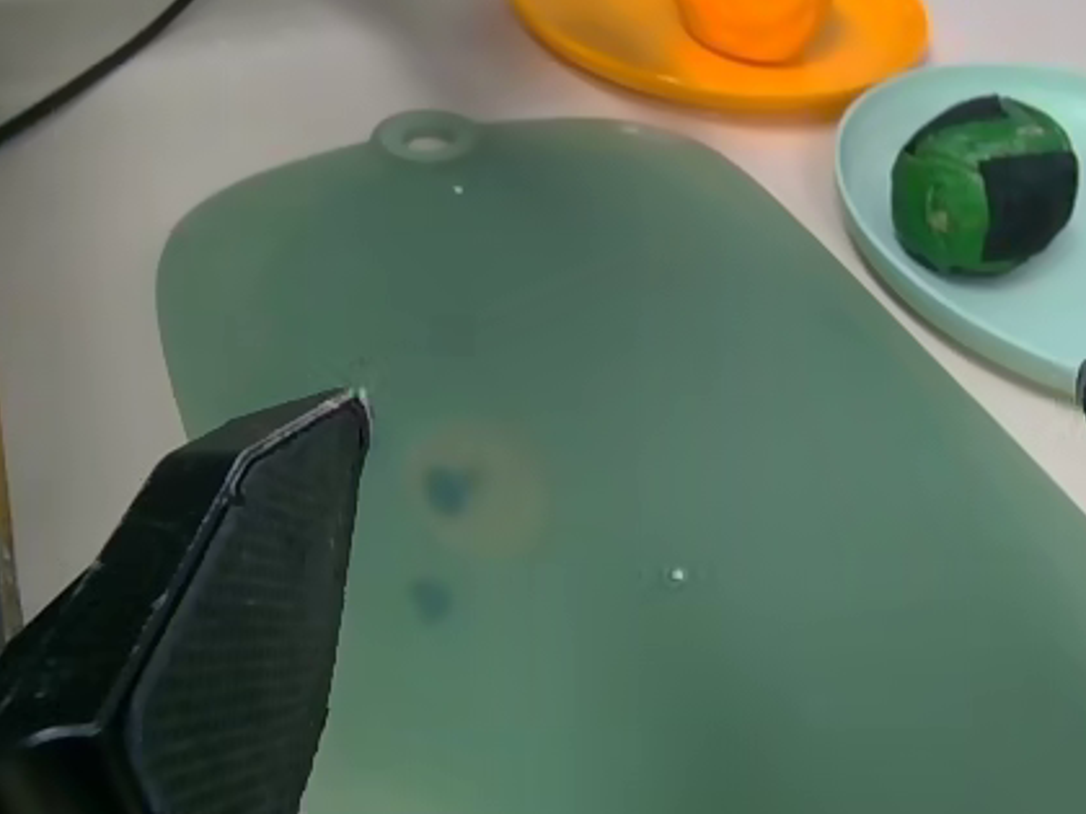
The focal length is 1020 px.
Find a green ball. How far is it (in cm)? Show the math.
Position in the image: (986, 182)
Opposite edges: (893, 186), (1076, 186)
Span in the image = 1076 - 893 = 183 px
True span ~ 6.3 cm
Depth = focal length * true span / span in the image = 1020 * 6.3 / 183 = 35.1 cm
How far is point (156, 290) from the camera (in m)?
0.307
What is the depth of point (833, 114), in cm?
42.8
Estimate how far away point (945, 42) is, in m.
0.500
